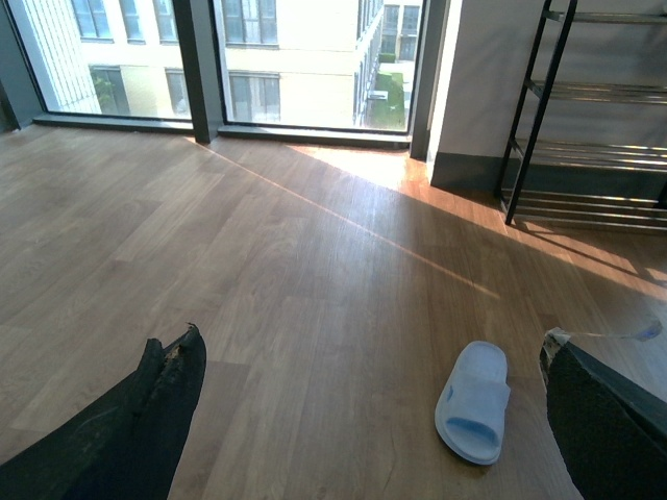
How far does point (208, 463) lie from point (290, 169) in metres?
1.054

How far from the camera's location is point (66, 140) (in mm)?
1710

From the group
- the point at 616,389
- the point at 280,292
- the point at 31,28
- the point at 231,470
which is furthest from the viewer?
the point at 31,28

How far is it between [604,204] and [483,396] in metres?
0.930

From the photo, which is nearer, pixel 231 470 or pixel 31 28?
pixel 231 470

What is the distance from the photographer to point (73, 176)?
1.390 m

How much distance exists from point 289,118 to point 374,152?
40.0 centimetres

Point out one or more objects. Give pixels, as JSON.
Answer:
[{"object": "white wall", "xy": [480, 83]}]

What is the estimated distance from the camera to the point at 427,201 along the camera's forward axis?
4.058ft

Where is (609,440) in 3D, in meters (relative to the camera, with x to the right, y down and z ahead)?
(0.052, 0.034, 0.077)

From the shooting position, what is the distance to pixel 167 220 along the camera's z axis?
1129 mm

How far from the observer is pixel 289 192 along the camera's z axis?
4.231 ft

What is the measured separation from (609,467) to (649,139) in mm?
1486

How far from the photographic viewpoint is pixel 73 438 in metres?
0.064

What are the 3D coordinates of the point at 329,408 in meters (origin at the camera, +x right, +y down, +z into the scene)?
(-0.005, 0.236, 0.641)

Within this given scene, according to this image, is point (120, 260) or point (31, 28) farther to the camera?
point (31, 28)

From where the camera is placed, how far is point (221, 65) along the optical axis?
5.306 ft

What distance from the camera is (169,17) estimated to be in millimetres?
1588
